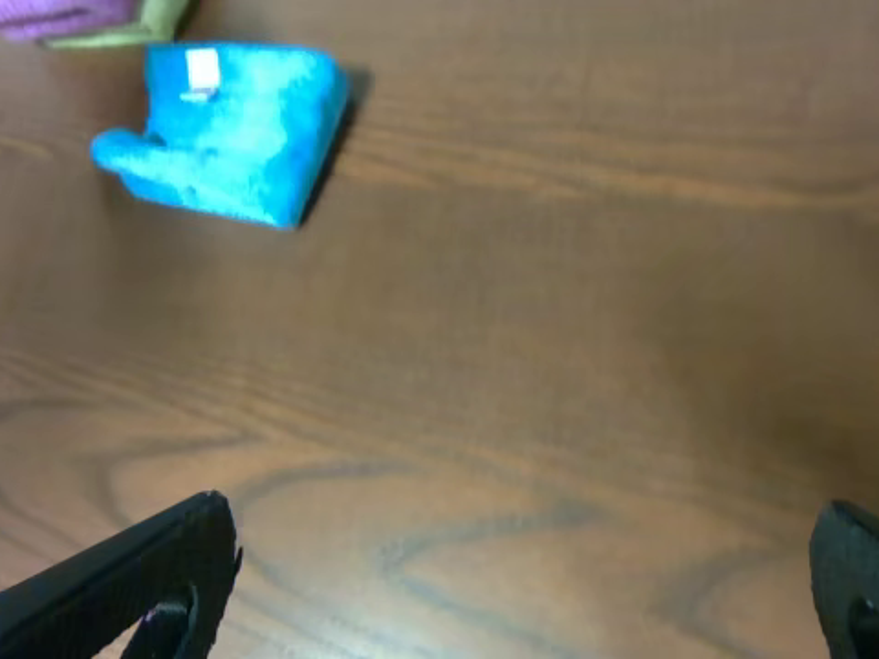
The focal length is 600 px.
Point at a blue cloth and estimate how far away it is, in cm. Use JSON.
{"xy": [226, 156], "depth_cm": 38.1}
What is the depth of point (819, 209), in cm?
32.5
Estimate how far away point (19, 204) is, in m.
0.46
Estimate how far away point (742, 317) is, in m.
0.31
